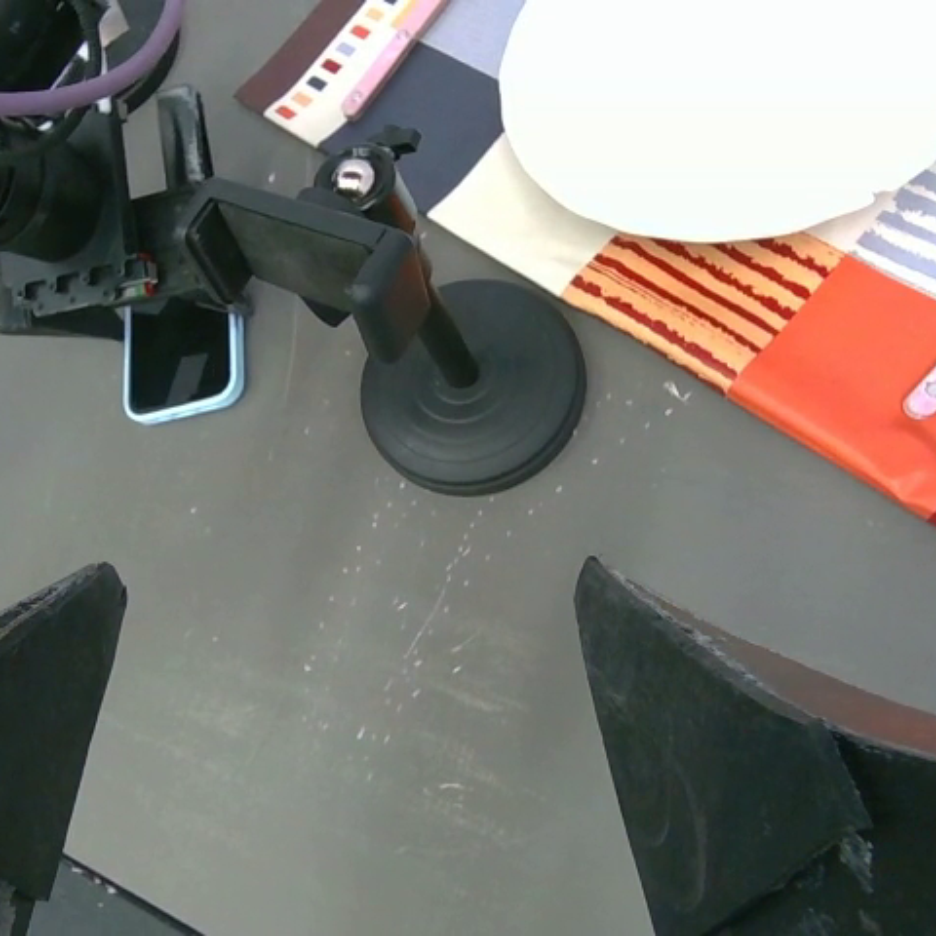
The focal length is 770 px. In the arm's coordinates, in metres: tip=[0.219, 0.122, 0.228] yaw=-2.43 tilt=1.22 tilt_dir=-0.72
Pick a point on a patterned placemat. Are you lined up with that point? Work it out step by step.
Patterned placemat: pixel (818, 326)
Spot straight below the gripper: (518, 662)
Error right in the picture ≈ 0.143 m
Error up in the picture ≈ 0.141 m
Picture right, in the arm's axes = (cos(yaw), sin(yaw)) = (cos(-2.43), sin(-2.43)) = (-0.757, -0.653)
Picture up, in the arm's axes = (-sin(yaw), cos(yaw)) = (0.653, -0.757)
Move = error right × picture right + error up × picture up = 0.143 × (-0.757, -0.653) + 0.141 × (0.653, -0.757) = (-0.016, -0.200) m
Target = tip + move = (0.219, 0.122) + (-0.016, -0.200) = (0.203, -0.078) m
Distance to move = √((-0.016)² + (-0.200)²) = 0.201 m
Lined up (within 0.02 m)? 0.201 ≥ 0.02, so no
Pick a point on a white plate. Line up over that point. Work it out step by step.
White plate: pixel (708, 121)
Spot straight below the gripper: (518, 662)
Error right in the picture ≈ 0.109 m
Error up in the picture ≈ 0.246 m
Picture right, in the arm's axes = (cos(yaw), sin(yaw)) = (cos(-2.43), sin(-2.43)) = (-0.757, -0.653)
Picture up, in the arm's axes = (-sin(yaw), cos(yaw)) = (0.653, -0.757)
Move = error right × picture right + error up × picture up = 0.109 × (-0.757, -0.653) + 0.246 × (0.653, -0.757) = (0.078, -0.257) m
Target = tip + move = (0.219, 0.122) + (0.078, -0.257) = (0.297, -0.135) m
Distance to move = √(0.078² + (-0.257)²) = 0.269 m
Lined up before the move (within 0.02 m)? 0.269 ≥ 0.02, so no
